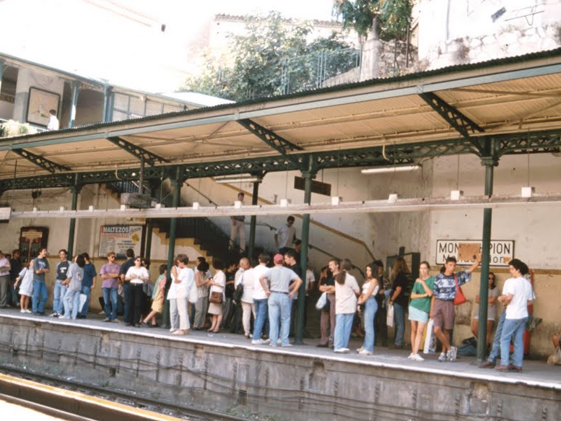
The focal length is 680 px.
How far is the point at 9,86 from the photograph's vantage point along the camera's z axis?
1044 inches

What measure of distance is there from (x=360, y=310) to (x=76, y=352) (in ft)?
19.0

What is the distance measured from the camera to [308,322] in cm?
1686

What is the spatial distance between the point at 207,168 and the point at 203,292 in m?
2.79

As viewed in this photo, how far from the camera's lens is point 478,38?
17.9m

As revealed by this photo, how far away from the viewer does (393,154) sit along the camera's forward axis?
12283 mm

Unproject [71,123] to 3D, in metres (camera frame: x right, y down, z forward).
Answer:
(-7.39, -3.06, 23.87)

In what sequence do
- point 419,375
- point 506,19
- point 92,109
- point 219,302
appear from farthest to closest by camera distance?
point 92,109, point 506,19, point 219,302, point 419,375

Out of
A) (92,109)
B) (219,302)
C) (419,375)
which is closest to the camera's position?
(419,375)

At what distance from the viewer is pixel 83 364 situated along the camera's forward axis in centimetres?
1354

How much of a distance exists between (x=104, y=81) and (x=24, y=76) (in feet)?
9.49

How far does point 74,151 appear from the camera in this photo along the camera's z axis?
16.3 metres

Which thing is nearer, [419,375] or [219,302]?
[419,375]

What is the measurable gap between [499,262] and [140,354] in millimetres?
7043

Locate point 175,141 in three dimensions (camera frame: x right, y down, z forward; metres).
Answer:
(-2.21, -1.45, 14.33)

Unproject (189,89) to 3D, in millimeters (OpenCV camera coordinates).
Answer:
(-4442, -5920, 33114)

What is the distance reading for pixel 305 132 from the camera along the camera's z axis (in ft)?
41.3

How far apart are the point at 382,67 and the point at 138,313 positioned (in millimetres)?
13946

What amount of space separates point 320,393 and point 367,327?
73.2 inches

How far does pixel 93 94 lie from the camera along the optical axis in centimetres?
2737

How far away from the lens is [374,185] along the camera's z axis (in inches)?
688

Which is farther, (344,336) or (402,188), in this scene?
(402,188)

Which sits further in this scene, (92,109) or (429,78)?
(92,109)
